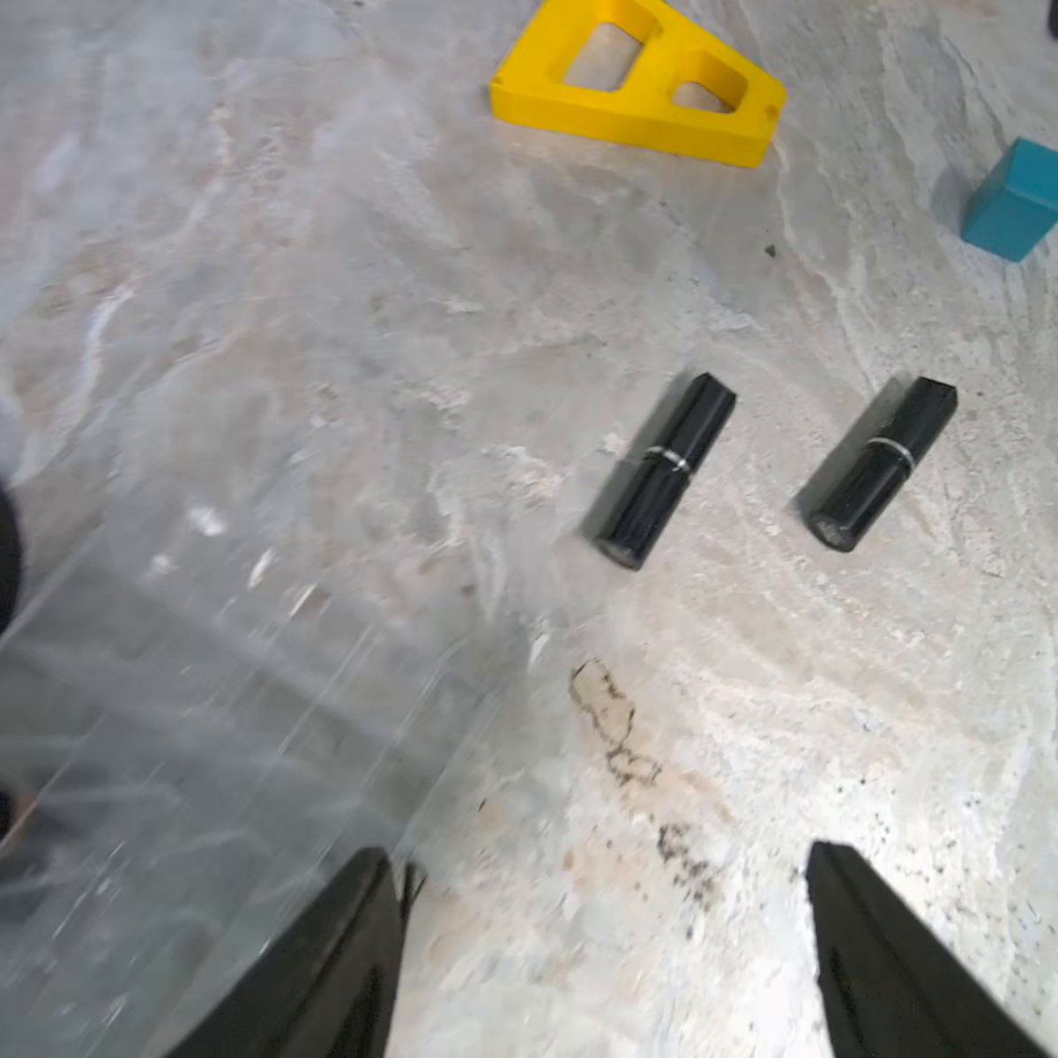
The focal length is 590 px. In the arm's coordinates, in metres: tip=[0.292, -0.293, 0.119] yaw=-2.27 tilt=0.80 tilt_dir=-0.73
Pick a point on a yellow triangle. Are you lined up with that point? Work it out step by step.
Yellow triangle: at (636, 115)
Where the gripper would land if it went straight down: (592, 813)
Offset right in the image ≈ 0.018 m
Offset up in the image ≈ 0.279 m
Image right, in the arm's axes = (cos(yaw), sin(yaw)) = (cos(-2.27), sin(-2.27)) = (-0.644, -0.765)
Image up, in the arm's axes = (-sin(yaw), cos(yaw)) = (0.765, -0.644)
Move = offset right · image right + offset up · image up = 0.018 · (-0.644, -0.765) + 0.279 · (0.765, -0.644) = (0.202, -0.193) m
Goal = tip + move = (0.292, -0.293) + (0.202, -0.193) = (0.494, -0.486) m
Length of the move = √(0.202² + (-0.193)²) = 0.279 m
Lined up (within 0.02 m)? 0.279 ≥ 0.02, so no
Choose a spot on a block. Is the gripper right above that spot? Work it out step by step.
Block: at (1024, 196)
Where the gripper would land if it went straight down: (592, 813)
Offset right in the image ≈ 0.185 m
Offset up in the image ≈ 0.231 m
Image right, in the arm's axes = (cos(yaw), sin(yaw)) = (cos(-2.27), sin(-2.27)) = (-0.644, -0.765)
Image up, in the arm's axes = (-sin(yaw), cos(yaw)) = (0.765, -0.644)
Move = offset right · image right + offset up · image up = 0.185 · (-0.644, -0.765) + 0.231 · (0.765, -0.644) = (0.058, -0.290) m
Goal = tip + move = (0.292, -0.293) + (0.058, -0.290) = (0.350, -0.583) m
Length of the move = √(0.058² + (-0.290)²) = 0.296 m
Lined up (within 0.02 m)? 0.296 ≥ 0.02, so no
